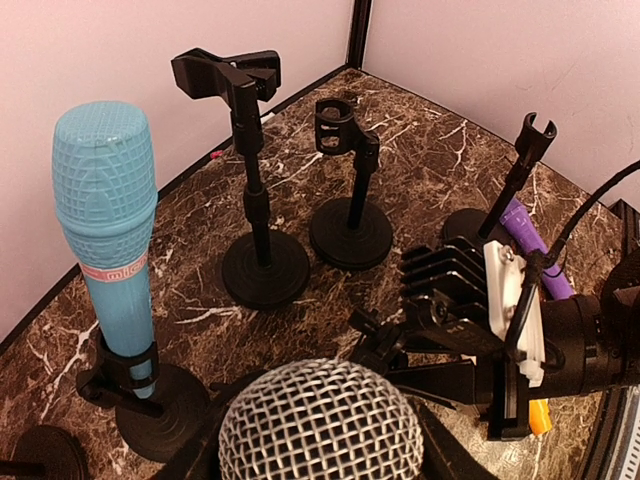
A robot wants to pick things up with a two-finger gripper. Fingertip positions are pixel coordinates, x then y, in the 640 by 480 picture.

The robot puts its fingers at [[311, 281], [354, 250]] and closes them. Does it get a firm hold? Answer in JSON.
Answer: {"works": false, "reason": "slips"}

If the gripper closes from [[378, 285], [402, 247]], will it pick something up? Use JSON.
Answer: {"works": false, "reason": "misses"}

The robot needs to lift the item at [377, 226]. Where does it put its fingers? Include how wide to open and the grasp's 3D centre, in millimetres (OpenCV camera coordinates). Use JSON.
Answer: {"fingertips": [[332, 158], [362, 121]], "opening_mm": 69, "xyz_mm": [36, -98, 317]}

